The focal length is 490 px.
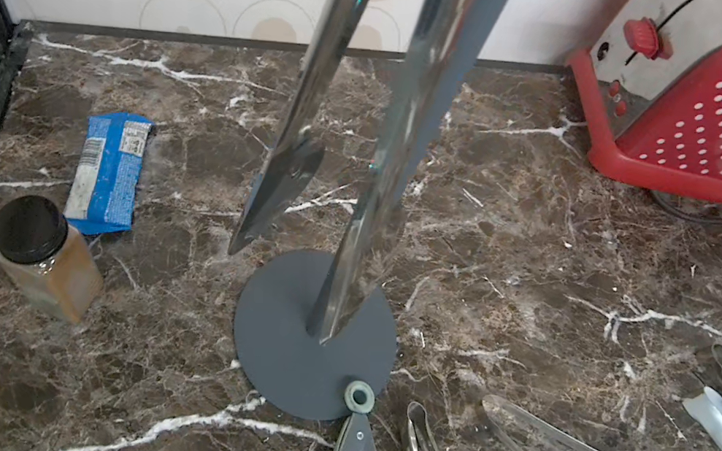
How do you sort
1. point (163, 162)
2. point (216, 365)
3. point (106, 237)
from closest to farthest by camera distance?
point (216, 365), point (106, 237), point (163, 162)

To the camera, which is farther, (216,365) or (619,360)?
(619,360)

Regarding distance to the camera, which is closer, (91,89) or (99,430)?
(99,430)

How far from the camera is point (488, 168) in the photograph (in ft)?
1.841

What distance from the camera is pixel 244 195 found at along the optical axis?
1.526 ft

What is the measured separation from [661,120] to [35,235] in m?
0.560

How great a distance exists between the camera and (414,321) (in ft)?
1.465

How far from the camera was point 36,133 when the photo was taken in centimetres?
43.7

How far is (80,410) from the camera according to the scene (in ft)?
1.106

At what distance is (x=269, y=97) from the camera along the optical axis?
535mm

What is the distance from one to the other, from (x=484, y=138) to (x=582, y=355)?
0.783 feet

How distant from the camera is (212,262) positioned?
16.61 inches

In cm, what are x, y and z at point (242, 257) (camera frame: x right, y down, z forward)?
(-10.9, 2.7, 43.1)

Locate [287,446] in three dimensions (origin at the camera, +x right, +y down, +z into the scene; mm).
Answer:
(-58, 156, 365)

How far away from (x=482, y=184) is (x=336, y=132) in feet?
0.542

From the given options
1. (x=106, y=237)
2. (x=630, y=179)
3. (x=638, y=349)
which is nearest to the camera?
(x=106, y=237)

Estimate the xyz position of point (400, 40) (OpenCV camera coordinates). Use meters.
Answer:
(0.046, -0.224, 0.647)

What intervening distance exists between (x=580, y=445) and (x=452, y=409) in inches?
4.26

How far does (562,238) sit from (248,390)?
1.151ft

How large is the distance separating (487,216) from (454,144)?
3.52 inches

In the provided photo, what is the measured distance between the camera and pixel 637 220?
22.71 inches

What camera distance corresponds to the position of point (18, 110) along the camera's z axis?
0.444 meters

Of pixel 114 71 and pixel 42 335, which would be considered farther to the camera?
pixel 114 71
